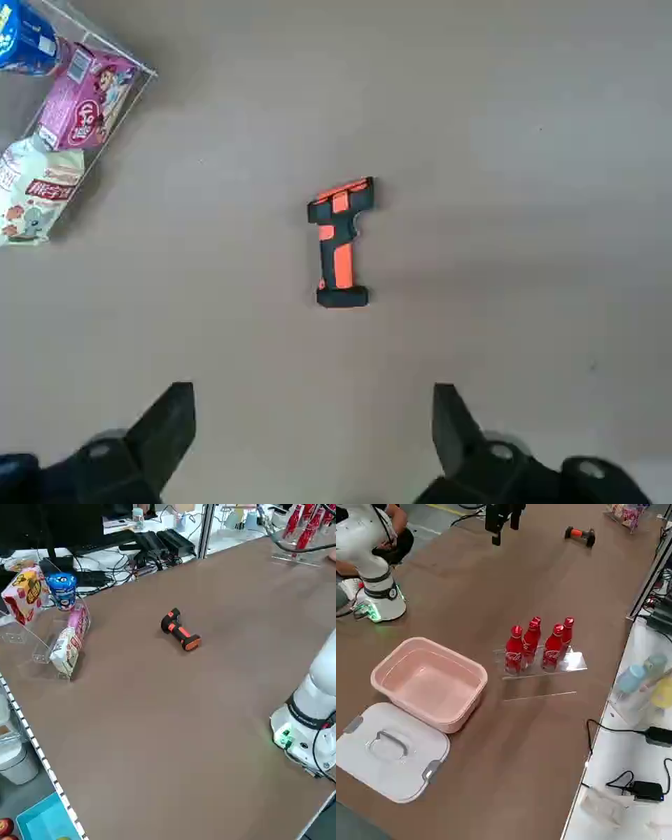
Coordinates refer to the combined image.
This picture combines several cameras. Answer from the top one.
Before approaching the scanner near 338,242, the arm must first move 0.2 cm right and 1.7 cm up.
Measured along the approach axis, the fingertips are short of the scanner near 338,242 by 44.6 cm.
